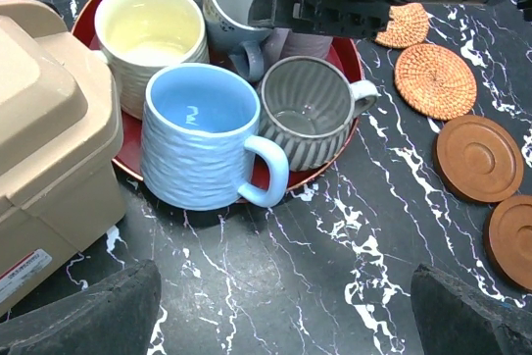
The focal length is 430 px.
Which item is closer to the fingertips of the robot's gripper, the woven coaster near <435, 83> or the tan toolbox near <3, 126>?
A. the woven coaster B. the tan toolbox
B
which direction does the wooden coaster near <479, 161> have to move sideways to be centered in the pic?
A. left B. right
A
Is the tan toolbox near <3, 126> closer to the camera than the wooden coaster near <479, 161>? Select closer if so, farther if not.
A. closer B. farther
A
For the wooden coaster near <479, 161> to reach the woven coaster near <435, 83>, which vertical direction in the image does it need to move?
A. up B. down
A
